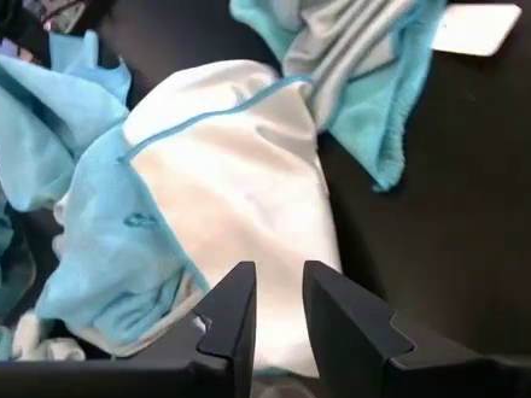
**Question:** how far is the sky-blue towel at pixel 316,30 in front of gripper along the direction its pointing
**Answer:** Something like 0.212 m.

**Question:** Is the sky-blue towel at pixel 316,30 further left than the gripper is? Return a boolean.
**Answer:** false

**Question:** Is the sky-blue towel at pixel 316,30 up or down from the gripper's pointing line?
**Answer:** You'd move up.

